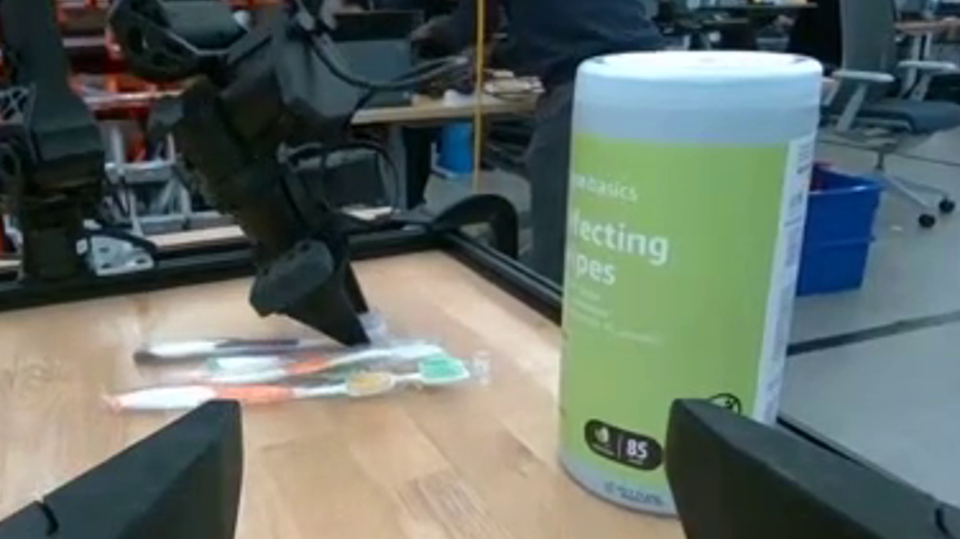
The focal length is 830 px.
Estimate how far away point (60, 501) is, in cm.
7.4
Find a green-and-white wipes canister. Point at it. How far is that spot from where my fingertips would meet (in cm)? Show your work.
Where the fingertips would meet: at (449, 433), depth ≈ 10.9 cm
Green-and-white wipes canister: at (695, 121), depth ≈ 33.6 cm
Forward = object depth - fingertip depth = 33.6 - 10.9 = 22.7 cm
Right of the fingertips ≈ 12.3 cm
Down from the fingertips ≈ -8.8 cm
Straight-line distance = √(forward² + right² + down²) = √(22.7² + 12.3² + (-8.8)²) = 27.3 cm
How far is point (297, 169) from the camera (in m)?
0.57
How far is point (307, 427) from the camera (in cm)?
50.5
